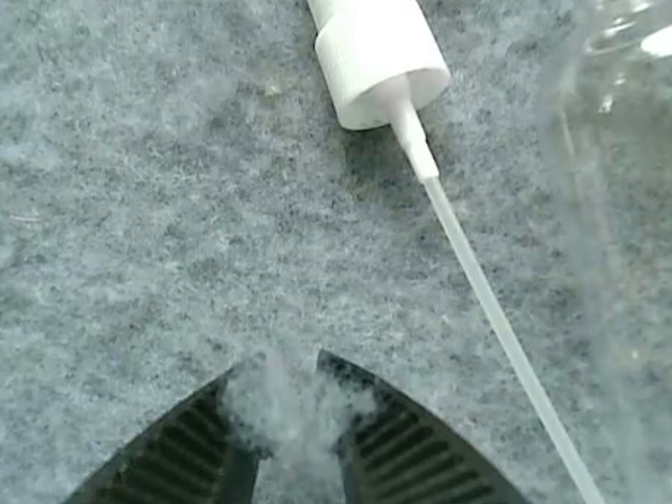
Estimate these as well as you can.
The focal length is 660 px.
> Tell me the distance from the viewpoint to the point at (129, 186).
Maybe 14.2 cm.
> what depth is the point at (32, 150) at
Around 14.3 cm.
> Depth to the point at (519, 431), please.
Estimated at 13.5 cm.
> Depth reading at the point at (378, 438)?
Somewhere near 10.9 cm.
